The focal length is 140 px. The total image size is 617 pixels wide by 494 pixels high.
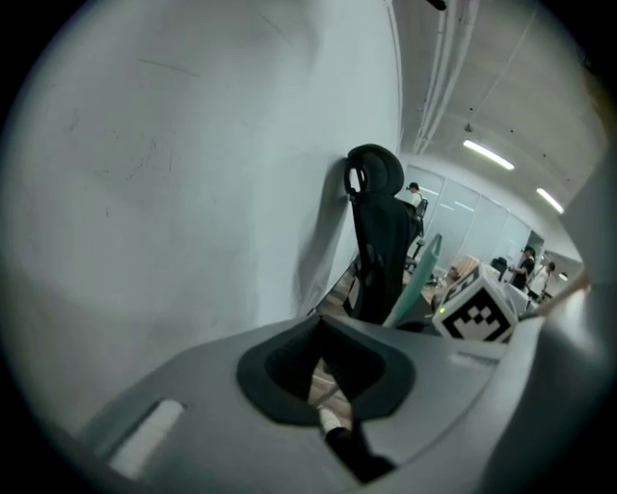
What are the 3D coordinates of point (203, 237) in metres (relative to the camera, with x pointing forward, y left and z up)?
(0.191, 0.166, 0.012)

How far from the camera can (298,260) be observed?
19.55 inches

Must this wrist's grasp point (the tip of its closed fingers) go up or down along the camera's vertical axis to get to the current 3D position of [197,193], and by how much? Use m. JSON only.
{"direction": "up", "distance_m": 0.123}

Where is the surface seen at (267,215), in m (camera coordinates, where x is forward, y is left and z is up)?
(0.294, 0.095, 0.063)

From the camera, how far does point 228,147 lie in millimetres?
164

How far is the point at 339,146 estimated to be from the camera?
0.423 m

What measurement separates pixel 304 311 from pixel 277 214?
2.293 ft

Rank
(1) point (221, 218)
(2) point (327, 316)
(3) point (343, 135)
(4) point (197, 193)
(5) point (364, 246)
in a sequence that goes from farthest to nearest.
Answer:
1. (5) point (364, 246)
2. (3) point (343, 135)
3. (1) point (221, 218)
4. (4) point (197, 193)
5. (2) point (327, 316)

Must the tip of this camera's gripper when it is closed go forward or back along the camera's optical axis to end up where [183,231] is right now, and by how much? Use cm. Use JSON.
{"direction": "forward", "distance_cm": 5.0}

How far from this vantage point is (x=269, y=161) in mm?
238

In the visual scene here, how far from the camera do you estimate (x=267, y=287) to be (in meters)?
0.397

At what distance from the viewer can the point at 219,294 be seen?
255 millimetres

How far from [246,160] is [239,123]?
0.057 metres

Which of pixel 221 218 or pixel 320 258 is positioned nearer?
pixel 221 218

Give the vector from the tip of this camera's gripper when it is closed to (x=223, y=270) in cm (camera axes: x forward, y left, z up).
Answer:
(13.6, 17.6, 0.6)

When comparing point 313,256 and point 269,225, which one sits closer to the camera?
point 269,225

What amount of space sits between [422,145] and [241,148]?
403.3 centimetres

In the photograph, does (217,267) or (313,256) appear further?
(313,256)

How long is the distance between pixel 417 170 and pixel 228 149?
4402 millimetres

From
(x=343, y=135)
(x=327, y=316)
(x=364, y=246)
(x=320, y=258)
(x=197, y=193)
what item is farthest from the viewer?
(x=320, y=258)

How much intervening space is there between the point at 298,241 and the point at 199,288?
295mm

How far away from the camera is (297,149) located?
28.0 centimetres

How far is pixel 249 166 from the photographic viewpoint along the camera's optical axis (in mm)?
208

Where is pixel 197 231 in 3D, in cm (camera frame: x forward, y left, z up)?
(17.8, 16.8, 2.1)

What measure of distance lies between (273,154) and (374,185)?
37.0cm

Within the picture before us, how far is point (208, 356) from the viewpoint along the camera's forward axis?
0.164 ft

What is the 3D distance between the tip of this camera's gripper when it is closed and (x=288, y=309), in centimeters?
54.9
